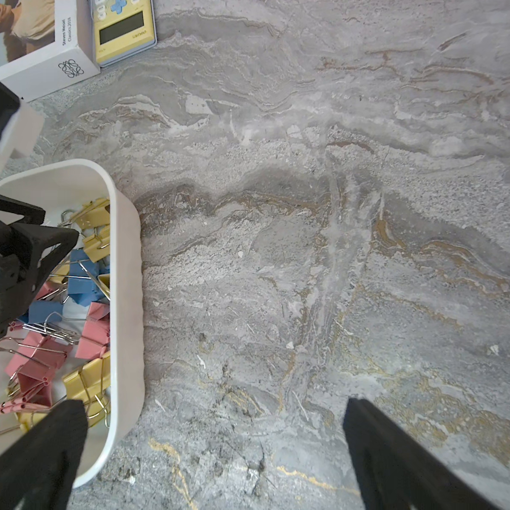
Input: Would a leftward sideways sweep of the gripper, in the camera's view, be the direction that could clip the yellow calculator?
Output: yes
Input: If horizontal pixel positions are counted from the image's left edge, is the yellow calculator's value smaller or larger than the gripper's?
Output: smaller
Input: If the hand sits mid-frame, which side of it, left or right, has more room to spare because of the yellow clip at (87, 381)?
Output: right
